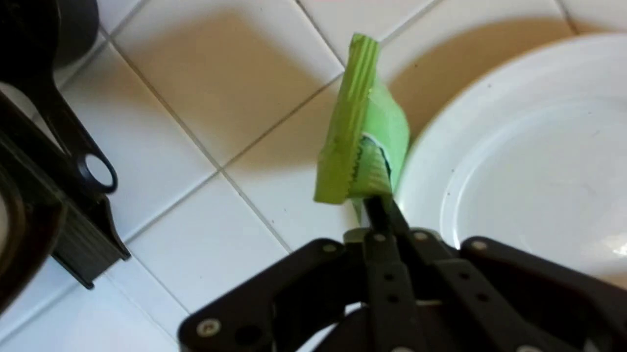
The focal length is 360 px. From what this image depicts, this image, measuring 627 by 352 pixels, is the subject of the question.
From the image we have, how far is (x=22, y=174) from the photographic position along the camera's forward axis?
0.232 metres

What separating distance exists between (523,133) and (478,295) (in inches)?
6.25

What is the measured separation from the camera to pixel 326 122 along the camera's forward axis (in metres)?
0.237

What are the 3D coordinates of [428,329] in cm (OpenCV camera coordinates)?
(2.7, 3.6, 8.6)

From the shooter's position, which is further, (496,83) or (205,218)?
(205,218)

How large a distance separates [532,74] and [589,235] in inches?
4.49

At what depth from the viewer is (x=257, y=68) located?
0.764 feet

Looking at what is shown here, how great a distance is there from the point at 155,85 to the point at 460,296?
0.234 metres

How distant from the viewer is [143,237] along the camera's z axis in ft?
0.948

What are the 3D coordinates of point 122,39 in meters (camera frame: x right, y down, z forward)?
(-0.128, -0.092, 0.240)

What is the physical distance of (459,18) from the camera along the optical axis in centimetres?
20.6

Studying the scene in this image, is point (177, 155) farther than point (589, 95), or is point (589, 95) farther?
point (177, 155)

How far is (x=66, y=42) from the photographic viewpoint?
0.209 meters

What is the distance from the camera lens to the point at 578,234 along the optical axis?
0.229 meters

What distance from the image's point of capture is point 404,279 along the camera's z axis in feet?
0.314

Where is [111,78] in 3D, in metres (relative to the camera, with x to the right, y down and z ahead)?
(-0.141, -0.069, 0.250)

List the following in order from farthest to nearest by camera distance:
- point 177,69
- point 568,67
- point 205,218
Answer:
point 205,218 → point 177,69 → point 568,67

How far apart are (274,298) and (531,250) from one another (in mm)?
210

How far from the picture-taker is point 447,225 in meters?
0.234

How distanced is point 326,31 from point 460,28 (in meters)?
0.078

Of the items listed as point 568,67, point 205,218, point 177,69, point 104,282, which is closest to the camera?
point 568,67

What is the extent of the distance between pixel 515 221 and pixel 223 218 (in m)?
0.203
